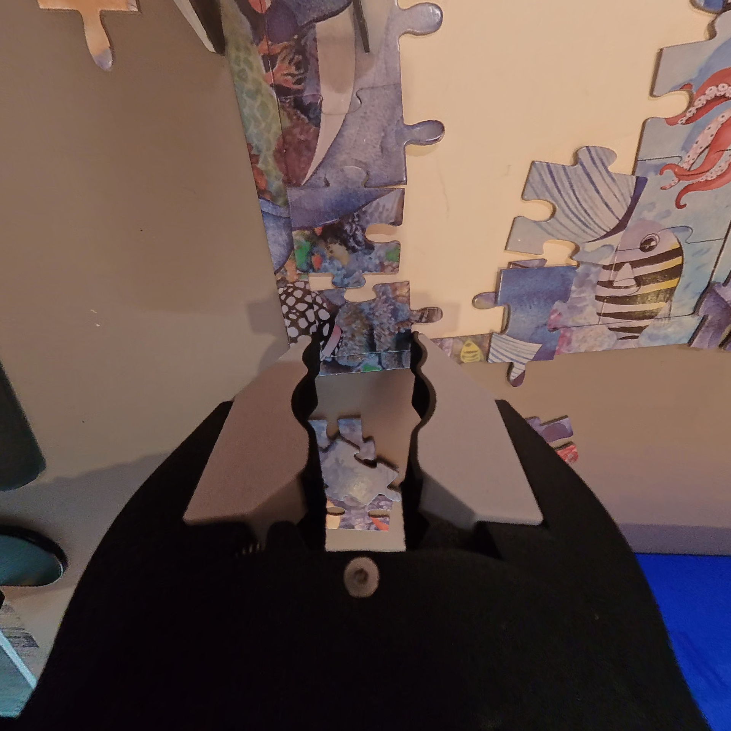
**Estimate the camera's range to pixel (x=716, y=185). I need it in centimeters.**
12.8 centimeters

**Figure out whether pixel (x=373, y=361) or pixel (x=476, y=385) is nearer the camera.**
pixel (x=476, y=385)

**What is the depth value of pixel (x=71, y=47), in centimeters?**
11.1 centimeters

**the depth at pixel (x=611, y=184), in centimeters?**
12.7 centimeters

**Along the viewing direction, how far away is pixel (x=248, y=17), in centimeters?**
10.8 centimeters

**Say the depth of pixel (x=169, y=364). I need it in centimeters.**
16.3 centimeters

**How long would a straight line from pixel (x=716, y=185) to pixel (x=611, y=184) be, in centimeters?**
4.5 centimeters

